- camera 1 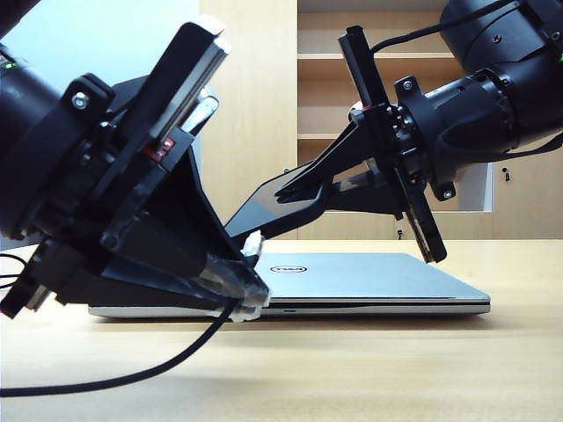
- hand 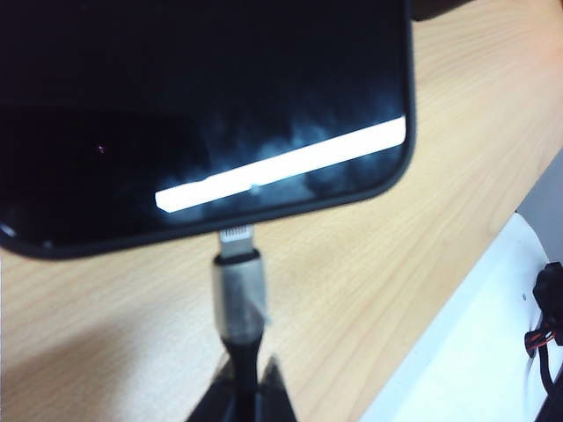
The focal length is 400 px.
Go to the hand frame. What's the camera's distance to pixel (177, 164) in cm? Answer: 6.2 cm
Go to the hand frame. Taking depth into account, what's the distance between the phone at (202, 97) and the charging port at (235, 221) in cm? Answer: 2.0 cm
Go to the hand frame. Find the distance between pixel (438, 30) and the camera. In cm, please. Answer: 33.9 cm
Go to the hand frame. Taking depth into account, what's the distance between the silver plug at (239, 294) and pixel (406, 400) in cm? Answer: 17.3 cm
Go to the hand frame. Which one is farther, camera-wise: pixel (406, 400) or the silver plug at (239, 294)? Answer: Pixel (406, 400)
